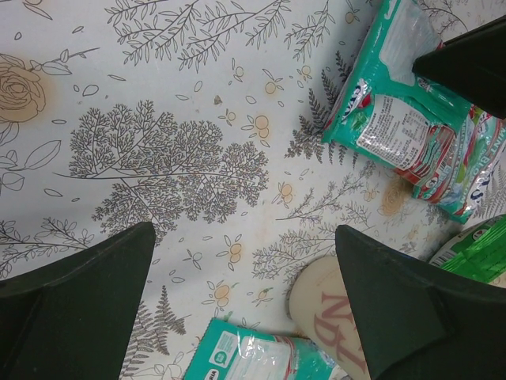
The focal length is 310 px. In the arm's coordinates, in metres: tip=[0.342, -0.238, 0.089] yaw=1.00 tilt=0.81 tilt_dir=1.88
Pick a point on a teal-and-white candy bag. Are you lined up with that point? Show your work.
Teal-and-white candy bag: at (232, 352)
Spot straight below the gripper: (187, 196)
Gap right in the image: about 0.028 m
Gap up in the image: about -0.135 m
Image right, in the arm's axes = (cos(yaw), sin(yaw)) = (cos(1.00), sin(1.00)) = (0.540, 0.841)
Image up, in the arm's axes = (-sin(yaw), cos(yaw)) = (-0.841, 0.540)
Move = gap right * image right + gap up * image up = 0.028 * (0.540, 0.841) + (-0.135) * (-0.841, 0.540) = (0.129, -0.049) m
Goal = tip + move = (0.342, -0.238) + (0.129, -0.049) = (0.471, -0.287) m
Distance to move = sqrt(0.129^2 + (-0.049)^2) = 0.138 m
Lined up (within 0.02 m)? 0.138 >= 0.02, so no
